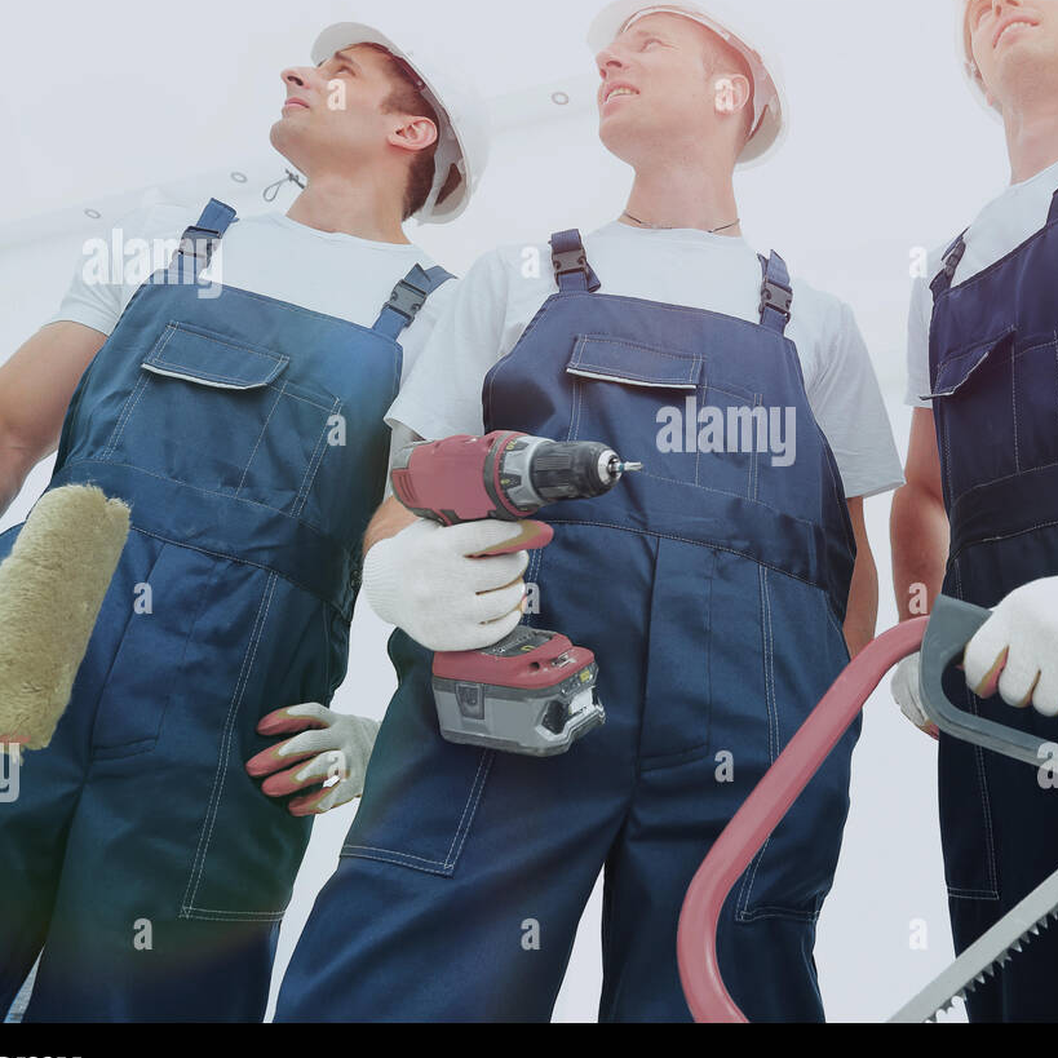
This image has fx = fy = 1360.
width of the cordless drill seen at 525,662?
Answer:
About 0.221 m
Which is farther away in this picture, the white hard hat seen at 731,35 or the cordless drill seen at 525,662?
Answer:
The white hard hat
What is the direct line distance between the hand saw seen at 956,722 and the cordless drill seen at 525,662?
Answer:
About 0.363 m
